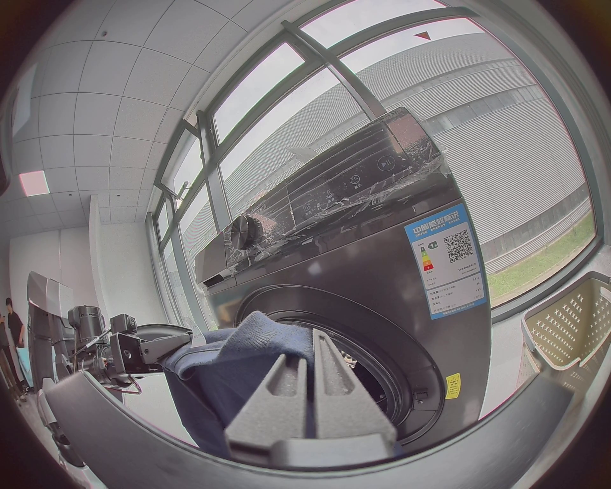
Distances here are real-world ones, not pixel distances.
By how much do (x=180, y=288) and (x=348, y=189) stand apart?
339.5cm

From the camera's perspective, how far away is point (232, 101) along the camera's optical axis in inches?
55.14

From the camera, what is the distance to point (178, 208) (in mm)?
2191

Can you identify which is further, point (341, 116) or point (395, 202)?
point (341, 116)

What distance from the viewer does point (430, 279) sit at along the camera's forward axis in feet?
0.48

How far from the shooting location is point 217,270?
0.34 meters

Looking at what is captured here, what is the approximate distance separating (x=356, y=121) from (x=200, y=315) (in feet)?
9.36

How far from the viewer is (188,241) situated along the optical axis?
2.11m

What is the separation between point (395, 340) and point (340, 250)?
0.14 metres

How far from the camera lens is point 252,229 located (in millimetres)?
262

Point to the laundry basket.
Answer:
(562, 318)

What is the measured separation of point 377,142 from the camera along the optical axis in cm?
15.4

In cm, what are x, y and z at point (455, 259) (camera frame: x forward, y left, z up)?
(13.0, -14.9, -1.6)

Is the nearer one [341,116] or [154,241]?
[341,116]

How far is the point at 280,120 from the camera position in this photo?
1.16m

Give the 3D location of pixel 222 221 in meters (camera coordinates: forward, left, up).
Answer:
(1.408, 0.769, 0.201)

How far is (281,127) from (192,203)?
1.61 meters

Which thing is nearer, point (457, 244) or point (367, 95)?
point (457, 244)
